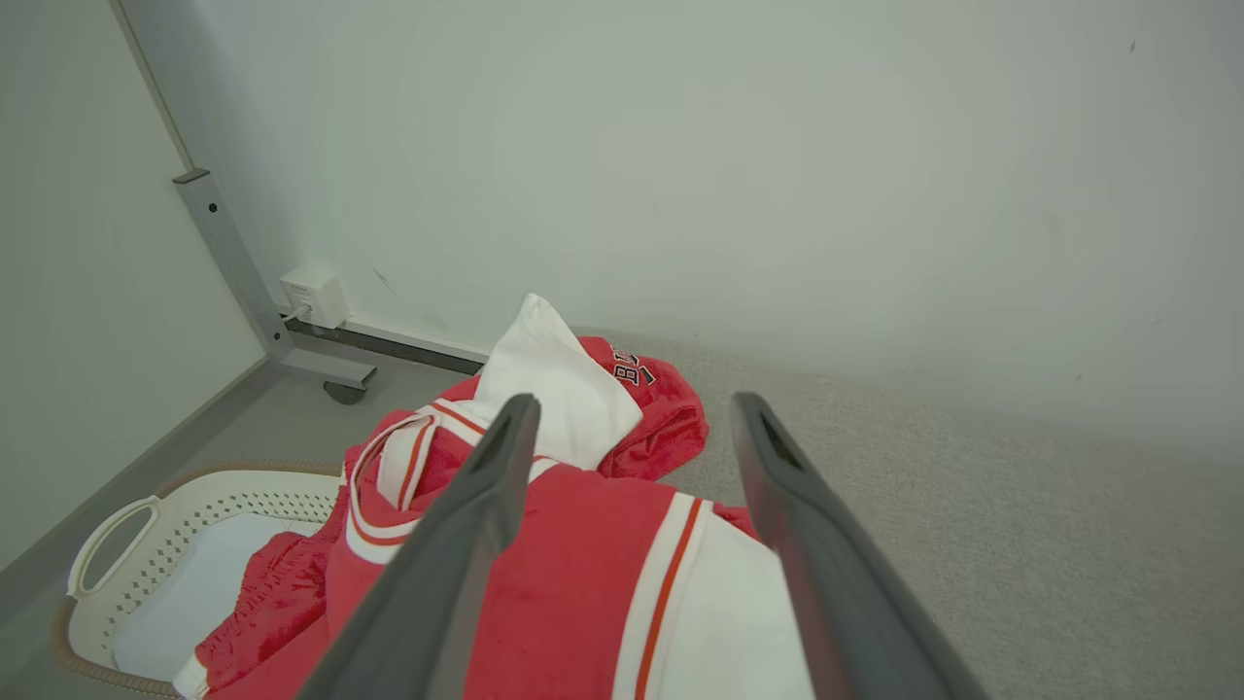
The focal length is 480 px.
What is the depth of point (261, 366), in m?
0.778
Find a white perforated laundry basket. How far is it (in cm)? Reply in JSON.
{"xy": [106, 526], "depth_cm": 45.1}
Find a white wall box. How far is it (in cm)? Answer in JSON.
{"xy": [314, 297], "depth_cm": 80.9}
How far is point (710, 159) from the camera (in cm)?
52.9
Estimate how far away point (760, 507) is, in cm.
8.3
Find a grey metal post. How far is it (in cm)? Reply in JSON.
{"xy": [227, 262], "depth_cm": 66.6}
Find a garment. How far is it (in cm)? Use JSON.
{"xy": [583, 552], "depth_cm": 17.1}
